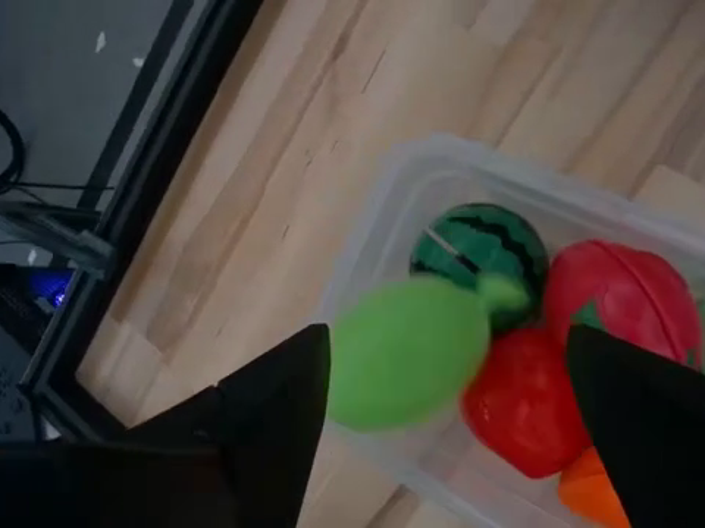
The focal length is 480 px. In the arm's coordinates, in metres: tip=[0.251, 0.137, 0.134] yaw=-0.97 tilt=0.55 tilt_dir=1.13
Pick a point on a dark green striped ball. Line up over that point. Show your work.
Dark green striped ball: pixel (482, 257)
Where the gripper would land: (500, 341)
Offset right in the image ~ -0.005 m
Offset up in the image ~ 0.034 m
Image right, in the arm's axes = (cos(yaw), sin(yaw)) = (cos(-0.97), sin(-0.97)) = (0.565, -0.825)
Image up, in the arm's axes = (-sin(yaw), cos(yaw)) = (0.825, 0.565)
Move = offset right * image right + offset up * image up = -0.005 * (0.565, -0.825) + 0.034 * (0.825, 0.565) = (0.025, 0.023) m
Target = tip + move = (0.251, 0.137) + (0.025, 0.023) = (0.276, 0.160) m
Distance to move = sqrt(0.025**2 + 0.023**2) = 0.034 m
Lined up already (within 0.02 m)? 0.034 >= 0.02, so no
